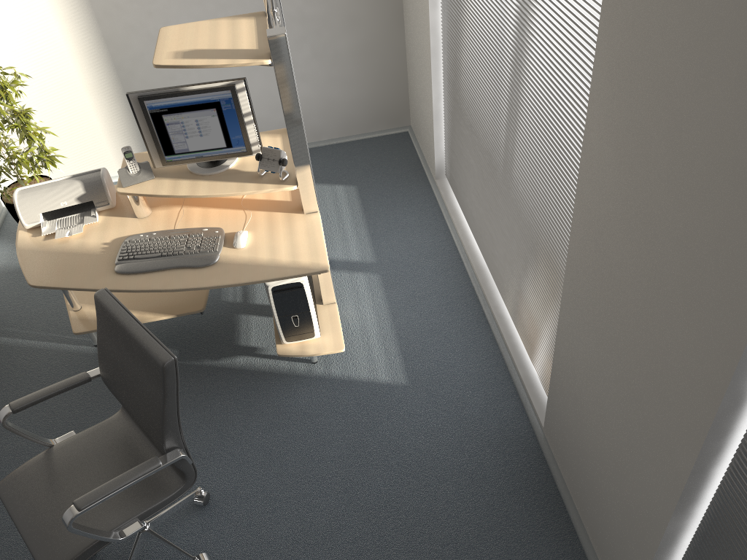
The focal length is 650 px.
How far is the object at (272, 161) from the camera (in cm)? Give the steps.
Endpoints: (280, 149), (281, 180)
Physical span ≈ 13.9 cm
Apparent span = √((281 − 280)² + (180 − 149)²) = 31 px
Depth = focal length × physical span ÷ apparent span = 650 × 13.9 ÷ 31 = 291.5 cm
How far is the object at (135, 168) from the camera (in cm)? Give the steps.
Endpoints: (127, 146), (138, 183)
Physical span ≈ 18.4 cm
Apparent span = √((138 − 127)² + (183 − 146)²) = 39 px
Depth = focal length × physical span ÷ apparent span = 650 × 18.4 ÷ 39 = 306.7 cm
